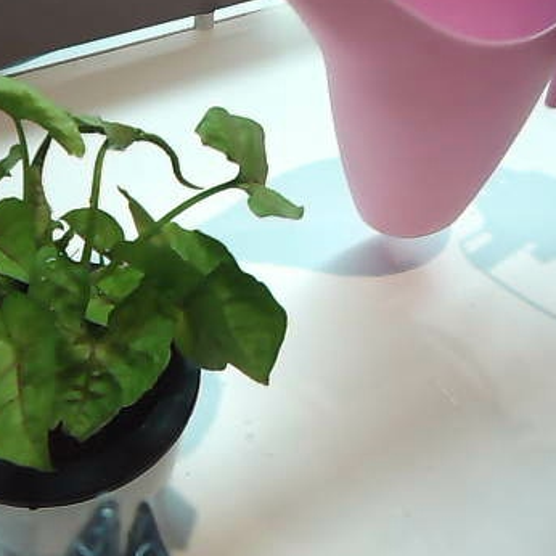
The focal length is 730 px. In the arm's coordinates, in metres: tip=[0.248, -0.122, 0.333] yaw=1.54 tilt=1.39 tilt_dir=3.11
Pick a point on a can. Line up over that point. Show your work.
Can: pixel (457, 58)
Where the gripper would land: below the picture
Error right in the picture ≈ 0.134 m
Error up in the picture ≈ 0.289 m
Picture right, in the arm's axes = (cos(yaw), sin(yaw)) = (cos(1.54), sin(1.54)) = (0.031, 1.000)
Picture up, in the arm's axes = (-sin(yaw), cos(yaw)) = (-1.000, 0.031)
Move = error right × picture right + error up × picture up = 0.134 × (0.031, 1.000) + 0.289 × (-1.000, 0.031) = (-0.285, 0.143) m
Goal = tip + move = (0.248, -0.122) + (-0.285, 0.143) = (-0.037, 0.021) m
Distance to move = √((-0.285)² + 0.143²) = 0.319 m
Lined up to begin with (within 0.02 m)? 0.319 ≥ 0.02, so no
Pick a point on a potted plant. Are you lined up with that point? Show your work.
Potted plant: pixel (71, 315)
Where the gripper would land: below the picture
Error right in the picture ≈ -0.037 m
Error up in the picture ≈ 0.131 m
Picture right, in the arm's axes = (cos(yaw), sin(yaw)) = (cos(1.54), sin(1.54)) = (0.031, 1.000)
Picture up, in the arm's axes = (-sin(yaw), cos(yaw)) = (-1.000, 0.031)
Move = error right × picture right + error up × picture up = -0.037 × (0.031, 1.000) + 0.131 × (-1.000, 0.031) = (-0.132, -0.033) m
Goal = tip + move = (0.248, -0.122) + (-0.132, -0.033) = (0.116, -0.155) m
Distance to move = √((-0.132)² + (-0.033)²) = 0.136 m
Lined up (within 0.02 m)? 0.136 ≥ 0.02, so no
